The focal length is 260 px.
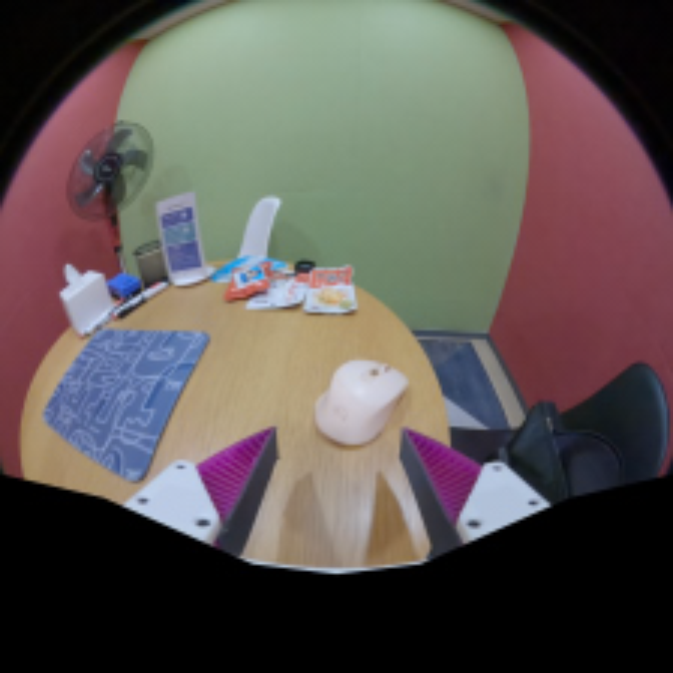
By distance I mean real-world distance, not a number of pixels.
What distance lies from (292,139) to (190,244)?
0.844 meters

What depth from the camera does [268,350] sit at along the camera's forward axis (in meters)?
0.347

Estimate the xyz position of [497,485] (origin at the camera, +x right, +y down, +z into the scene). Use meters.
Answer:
(0.066, 0.061, 0.079)

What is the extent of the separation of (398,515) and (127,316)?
0.568 m

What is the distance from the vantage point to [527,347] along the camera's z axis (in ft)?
3.697

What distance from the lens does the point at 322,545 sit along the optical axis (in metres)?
0.159

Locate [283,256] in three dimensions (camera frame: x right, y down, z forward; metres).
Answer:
(-0.273, -0.406, 1.296)

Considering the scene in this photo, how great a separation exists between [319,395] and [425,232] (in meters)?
1.167

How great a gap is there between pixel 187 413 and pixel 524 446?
459mm

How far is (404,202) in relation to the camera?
43.65 inches

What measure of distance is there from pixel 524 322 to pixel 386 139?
1.158 m

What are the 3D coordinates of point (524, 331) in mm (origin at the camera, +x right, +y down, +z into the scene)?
(1010, -20, 1155)

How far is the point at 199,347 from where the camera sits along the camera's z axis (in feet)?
1.115

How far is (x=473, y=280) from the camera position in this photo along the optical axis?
4.394 ft

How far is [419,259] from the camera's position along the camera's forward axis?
50.54 inches

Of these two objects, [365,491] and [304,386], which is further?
[304,386]

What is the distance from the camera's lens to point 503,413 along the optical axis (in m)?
1.125

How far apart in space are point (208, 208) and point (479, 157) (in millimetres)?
1387

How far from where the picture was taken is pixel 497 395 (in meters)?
1.224

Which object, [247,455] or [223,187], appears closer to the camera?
[247,455]

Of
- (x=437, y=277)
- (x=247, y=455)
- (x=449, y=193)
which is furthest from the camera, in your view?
(x=437, y=277)

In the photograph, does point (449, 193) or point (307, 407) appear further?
point (449, 193)

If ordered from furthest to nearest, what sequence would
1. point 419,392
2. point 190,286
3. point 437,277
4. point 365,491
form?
point 437,277 > point 190,286 > point 419,392 > point 365,491
